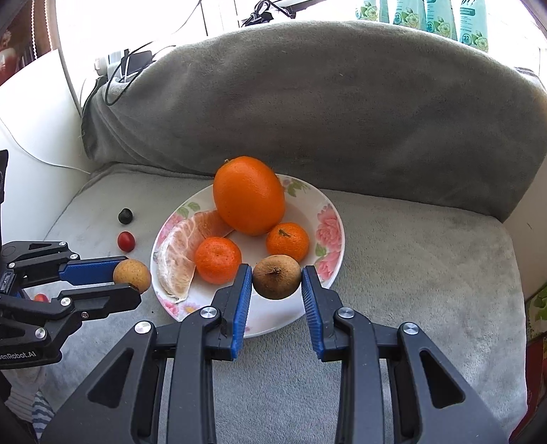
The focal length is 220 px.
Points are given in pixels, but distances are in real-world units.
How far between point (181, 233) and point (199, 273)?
1.58 inches

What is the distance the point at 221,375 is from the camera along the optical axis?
134 millimetres

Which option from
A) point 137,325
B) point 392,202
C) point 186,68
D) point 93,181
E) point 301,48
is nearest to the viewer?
point 137,325

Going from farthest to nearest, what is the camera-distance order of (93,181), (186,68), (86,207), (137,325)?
(93,181)
(86,207)
(186,68)
(137,325)

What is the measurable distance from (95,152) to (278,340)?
0.535 metres

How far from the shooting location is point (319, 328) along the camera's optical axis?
0.246ft

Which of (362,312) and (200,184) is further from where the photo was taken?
(200,184)

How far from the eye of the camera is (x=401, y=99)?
14.8 cm

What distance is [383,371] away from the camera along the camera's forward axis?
0.112 m

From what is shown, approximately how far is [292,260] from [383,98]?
0.529ft

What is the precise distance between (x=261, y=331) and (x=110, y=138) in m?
0.464

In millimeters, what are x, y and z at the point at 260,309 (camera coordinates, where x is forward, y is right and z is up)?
(156, -10, -66)

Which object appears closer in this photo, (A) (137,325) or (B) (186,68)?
(A) (137,325)

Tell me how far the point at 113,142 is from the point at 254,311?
43.7 cm

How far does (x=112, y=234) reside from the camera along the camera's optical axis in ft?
0.864

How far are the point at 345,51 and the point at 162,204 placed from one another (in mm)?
298

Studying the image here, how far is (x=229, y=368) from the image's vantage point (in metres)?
0.138

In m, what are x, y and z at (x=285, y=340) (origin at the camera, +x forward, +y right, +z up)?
(0.150, 0.009, -0.091)

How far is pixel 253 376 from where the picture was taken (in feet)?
0.435

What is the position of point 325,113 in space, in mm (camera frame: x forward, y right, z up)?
(188, 50, 104)

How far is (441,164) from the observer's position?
0.174 metres

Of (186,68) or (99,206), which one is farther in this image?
(99,206)

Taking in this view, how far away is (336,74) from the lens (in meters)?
0.154
